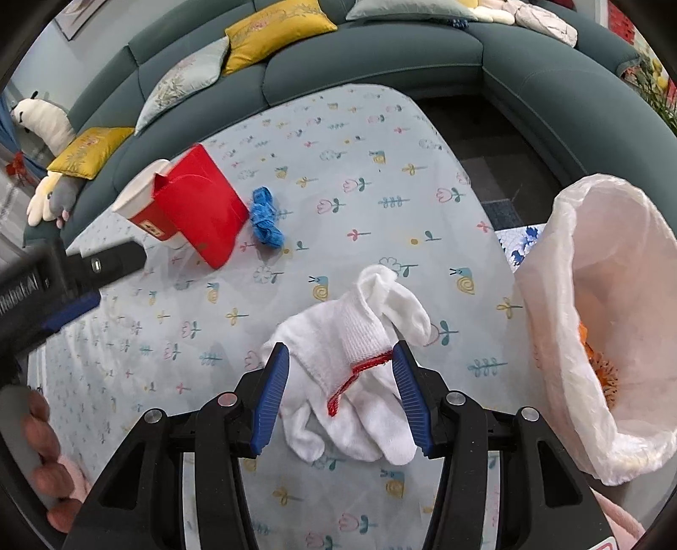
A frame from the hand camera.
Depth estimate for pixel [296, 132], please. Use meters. 0.274 m.
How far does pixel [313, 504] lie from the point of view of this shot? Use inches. 4.8 in.
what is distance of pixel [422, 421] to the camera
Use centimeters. 7.4 cm.
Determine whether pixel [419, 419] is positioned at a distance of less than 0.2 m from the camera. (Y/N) Y.
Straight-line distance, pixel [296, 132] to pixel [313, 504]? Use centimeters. 35.8 cm.
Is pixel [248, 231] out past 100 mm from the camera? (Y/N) Y.
